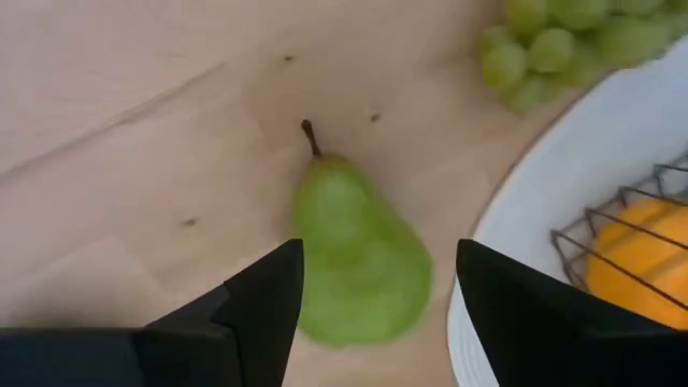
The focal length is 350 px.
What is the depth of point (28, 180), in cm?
15.9
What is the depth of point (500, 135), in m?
0.191
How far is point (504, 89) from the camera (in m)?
0.153
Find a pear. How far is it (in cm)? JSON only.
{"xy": [369, 262], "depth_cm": 15.0}
